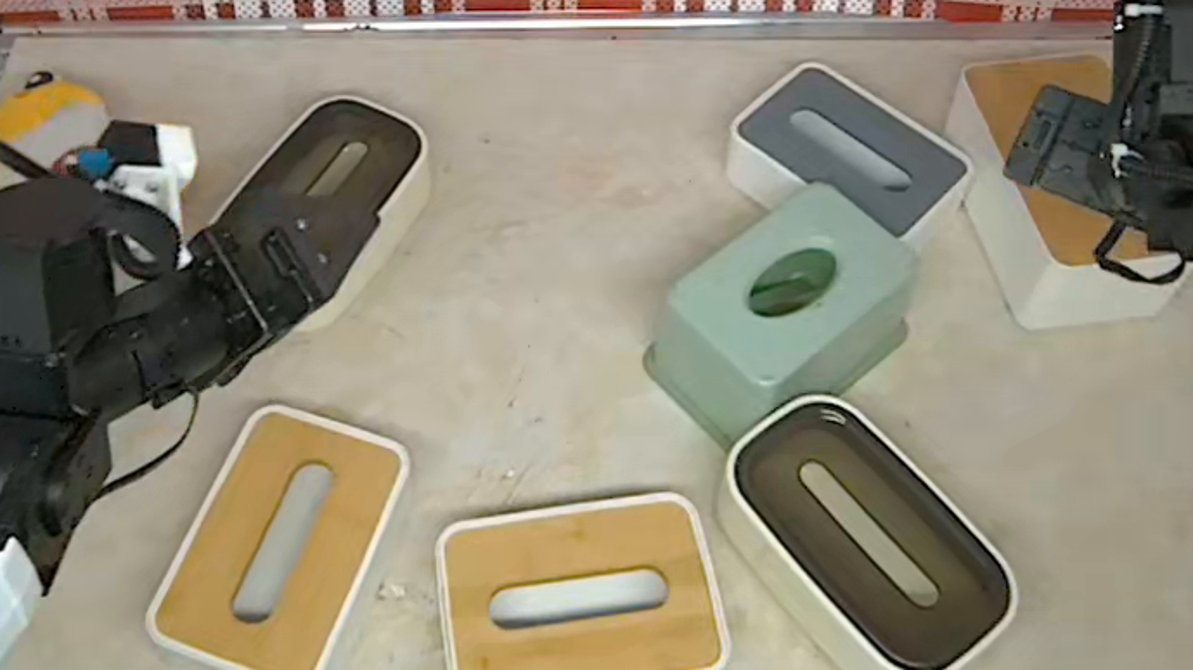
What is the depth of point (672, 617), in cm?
82.8
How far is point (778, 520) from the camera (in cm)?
85.0
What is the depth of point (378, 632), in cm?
87.0
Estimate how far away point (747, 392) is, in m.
0.887
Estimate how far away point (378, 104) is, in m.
1.088
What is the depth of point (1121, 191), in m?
0.699
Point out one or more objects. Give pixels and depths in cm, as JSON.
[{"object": "white box bamboo lid", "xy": [267, 580], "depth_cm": 88.6}, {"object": "white box bamboo lid", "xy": [615, 592], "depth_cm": 87.3}]
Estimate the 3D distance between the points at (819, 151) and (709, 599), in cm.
42.0
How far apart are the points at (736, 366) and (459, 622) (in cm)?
25.7
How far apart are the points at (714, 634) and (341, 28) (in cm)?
70.8
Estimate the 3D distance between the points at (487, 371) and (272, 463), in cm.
19.3
